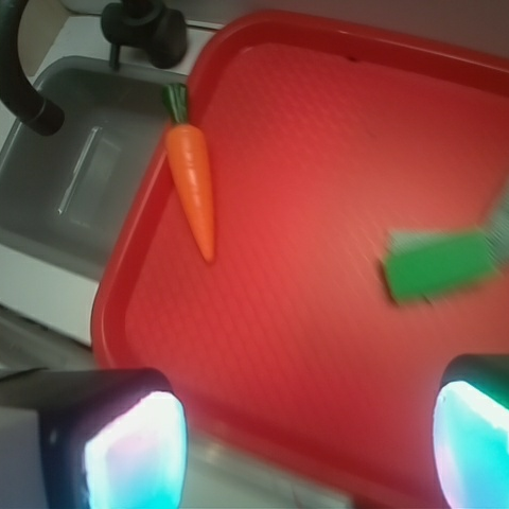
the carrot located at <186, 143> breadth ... 2.8 cm.
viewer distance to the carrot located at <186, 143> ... 25.7 cm.
